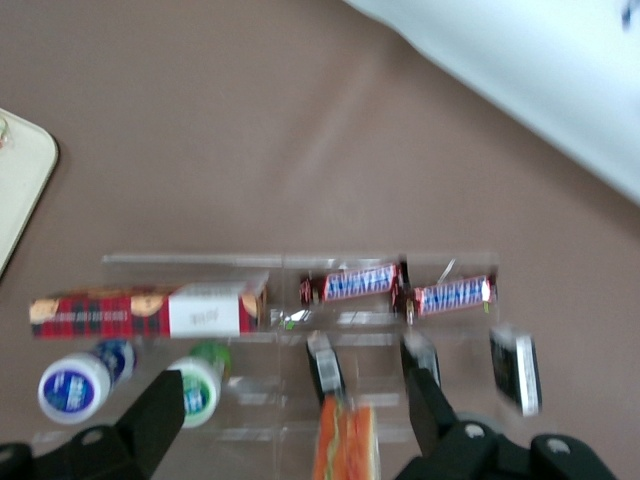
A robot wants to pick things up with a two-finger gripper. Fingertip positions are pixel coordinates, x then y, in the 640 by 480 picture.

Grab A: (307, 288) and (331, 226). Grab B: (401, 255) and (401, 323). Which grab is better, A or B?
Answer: B

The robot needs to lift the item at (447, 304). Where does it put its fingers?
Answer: [[388, 319], [401, 254]]

